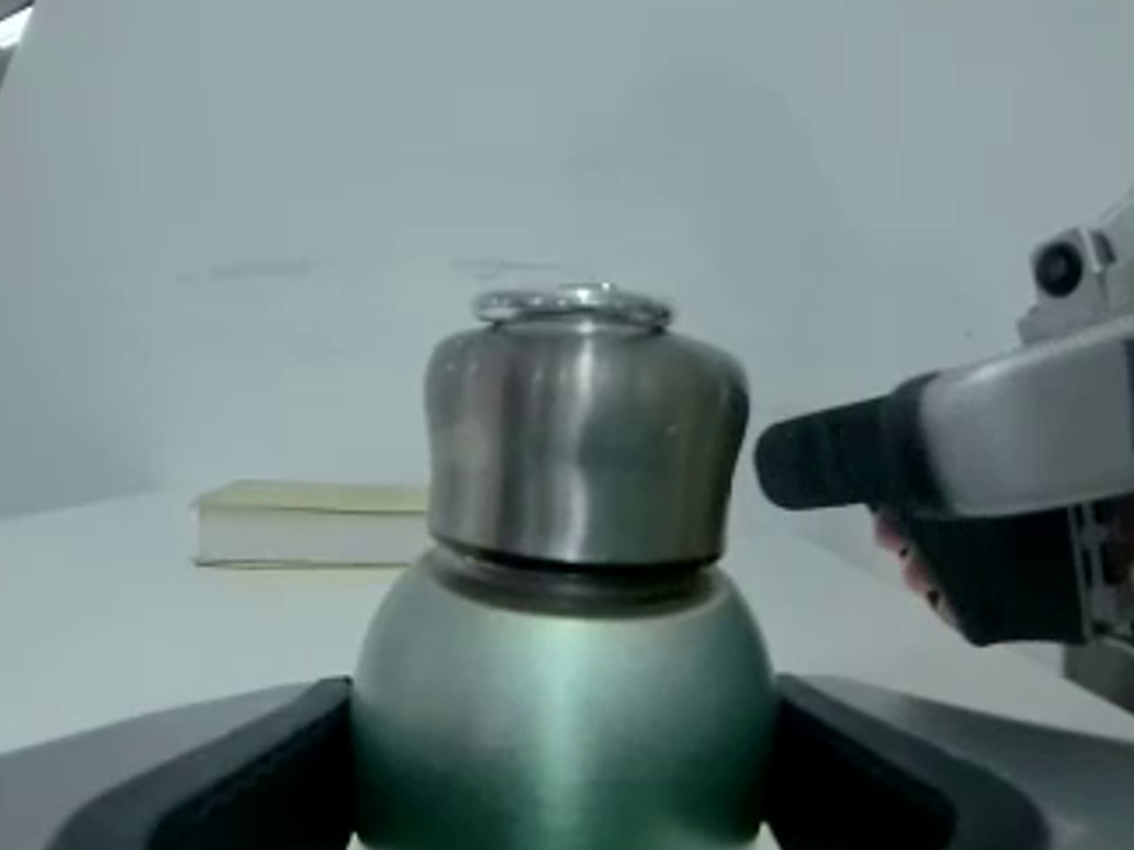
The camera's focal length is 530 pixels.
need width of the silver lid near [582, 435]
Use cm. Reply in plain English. The width across the silver lid near [582, 435] works out to 5.3 centimeters.
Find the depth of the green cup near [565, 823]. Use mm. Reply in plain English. The camera sees the green cup near [565, 823] at a depth of 66 millimeters.
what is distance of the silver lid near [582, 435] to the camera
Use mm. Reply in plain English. The distance between the lens and the silver lid near [582, 435] is 75 millimeters.
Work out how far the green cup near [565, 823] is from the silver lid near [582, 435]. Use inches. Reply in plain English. Going straight from the green cup near [565, 823] to the silver lid near [582, 435] covers 2.2 inches.
